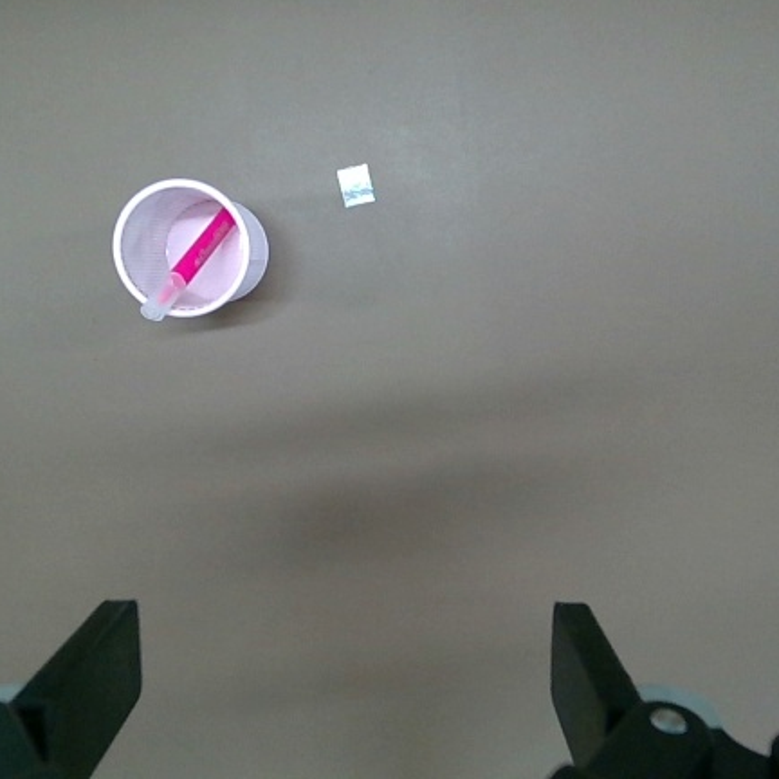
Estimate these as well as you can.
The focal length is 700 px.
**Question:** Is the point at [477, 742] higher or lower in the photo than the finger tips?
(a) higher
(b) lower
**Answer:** b

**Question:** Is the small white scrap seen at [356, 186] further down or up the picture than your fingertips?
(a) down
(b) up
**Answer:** b

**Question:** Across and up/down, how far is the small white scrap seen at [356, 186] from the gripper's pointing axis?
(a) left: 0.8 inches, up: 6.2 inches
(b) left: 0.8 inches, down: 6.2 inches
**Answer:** a

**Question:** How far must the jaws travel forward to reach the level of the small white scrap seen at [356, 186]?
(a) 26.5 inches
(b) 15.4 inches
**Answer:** b

